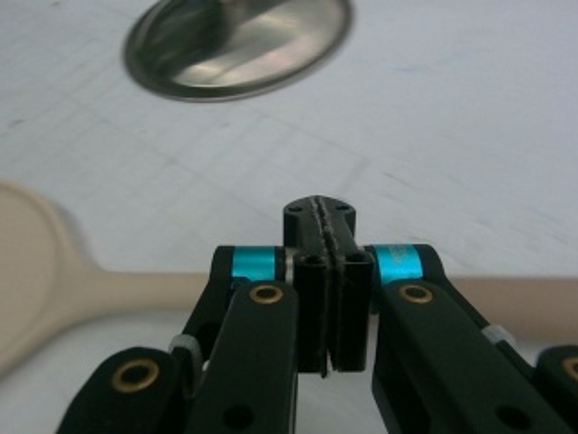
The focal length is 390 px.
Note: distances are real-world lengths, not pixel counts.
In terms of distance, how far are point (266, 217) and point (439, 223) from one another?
67 millimetres

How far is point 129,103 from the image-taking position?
215 mm

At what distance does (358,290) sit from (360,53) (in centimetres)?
17.9

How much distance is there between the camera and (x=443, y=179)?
0.161 m

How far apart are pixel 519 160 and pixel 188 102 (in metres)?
0.160

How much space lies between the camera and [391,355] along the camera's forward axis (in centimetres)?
6.7

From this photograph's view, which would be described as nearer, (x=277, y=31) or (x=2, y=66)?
(x=277, y=31)

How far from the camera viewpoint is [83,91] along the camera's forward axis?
0.229 meters

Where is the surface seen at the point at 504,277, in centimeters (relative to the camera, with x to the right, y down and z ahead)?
(7.1, 2.0, 13.2)

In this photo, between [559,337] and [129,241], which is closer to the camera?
[559,337]

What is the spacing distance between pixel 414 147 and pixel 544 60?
0.087m

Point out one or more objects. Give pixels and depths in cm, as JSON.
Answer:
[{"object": "handle", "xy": [143, 290], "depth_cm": 14.5}]

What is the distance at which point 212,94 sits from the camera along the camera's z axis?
207 mm

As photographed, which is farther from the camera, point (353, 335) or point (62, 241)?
point (62, 241)

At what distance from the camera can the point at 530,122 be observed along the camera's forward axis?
174 millimetres

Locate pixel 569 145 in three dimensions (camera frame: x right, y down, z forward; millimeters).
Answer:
(115, -29, 164)

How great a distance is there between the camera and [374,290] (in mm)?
76

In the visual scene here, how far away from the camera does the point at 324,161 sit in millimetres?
174
